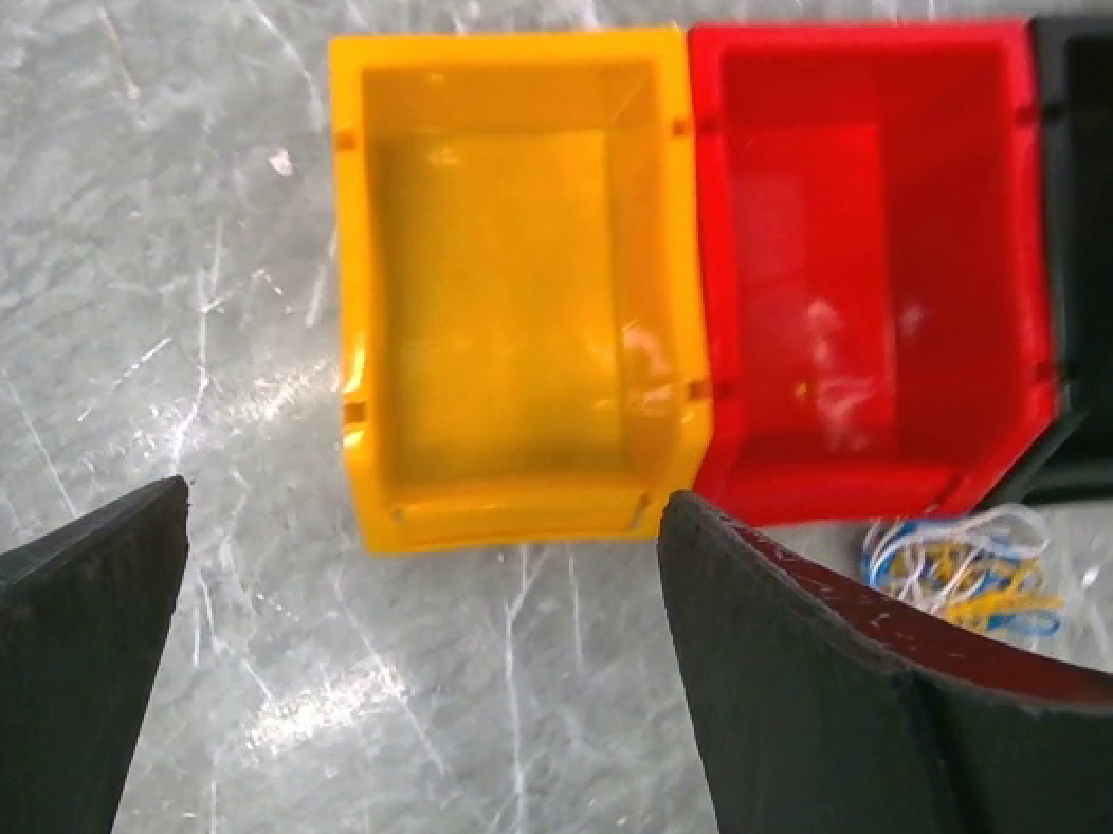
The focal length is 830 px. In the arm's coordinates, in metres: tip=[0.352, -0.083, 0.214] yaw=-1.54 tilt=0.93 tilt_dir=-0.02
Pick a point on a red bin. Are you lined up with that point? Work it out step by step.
Red bin: at (868, 168)
Going straight down, the gripper lands at: (417, 469)
Gap right in the image ≈ 0.194 m
Gap up in the image ≈ 0.131 m
Image right, in the arm's axes = (cos(yaw), sin(yaw)) = (cos(-1.54), sin(-1.54)) = (0.031, -1.000)
Image up, in the arm's axes = (-sin(yaw), cos(yaw)) = (1.000, 0.031)
Move = gap right · image right + gap up · image up = 0.194 · (0.031, -1.000) + 0.131 · (1.000, 0.031) = (0.137, -0.190) m
Goal = tip + move = (0.352, -0.083) + (0.137, -0.190) = (0.489, -0.273) m
Distance to move = √(0.137² + (-0.190)²) = 0.234 m
Lined up (within 0.02 m)? 0.234 ≥ 0.02, so no
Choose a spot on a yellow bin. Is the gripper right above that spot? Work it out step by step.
Yellow bin: at (530, 388)
Going straight down, the gripper lands at: (417, 469)
Gap right in the image ≈ 0.047 m
Gap up in the image ≈ 0.035 m
Image right, in the arm's axes = (cos(yaw), sin(yaw)) = (cos(-1.54), sin(-1.54)) = (0.031, -1.000)
Image up, in the arm's axes = (-sin(yaw), cos(yaw)) = (1.000, 0.031)
Move = gap right · image right + gap up · image up = 0.047 · (0.031, -1.000) + 0.035 · (1.000, 0.031) = (0.036, -0.046) m
Goal = tip + move = (0.352, -0.083) + (0.036, -0.046) = (0.388, -0.129) m
Distance to move = √(0.036² + (-0.046)²) = 0.058 m
Lined up (within 0.02 m)? 0.058 ≥ 0.02, so no
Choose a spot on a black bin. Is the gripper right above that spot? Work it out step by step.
Black bin: at (1084, 51)
Going straight down, the gripper lands at: (417, 469)
Gap right in the image ≈ 0.236 m
Gap up in the image ≈ 0.152 m
Image right, in the arm's axes = (cos(yaw), sin(yaw)) = (cos(-1.54), sin(-1.54)) = (0.031, -1.000)
Image up, in the arm's axes = (-sin(yaw), cos(yaw)) = (1.000, 0.031)
Move = gap right · image right + gap up · image up = 0.236 · (0.031, -1.000) + 0.152 · (1.000, 0.031) = (0.159, -0.231) m
Goal = tip + move = (0.352, -0.083) + (0.159, -0.231) = (0.511, -0.314) m
Distance to move = √(0.159² + (-0.231)²) = 0.280 m
Lined up (within 0.02 m)? 0.280 ≥ 0.02, so no
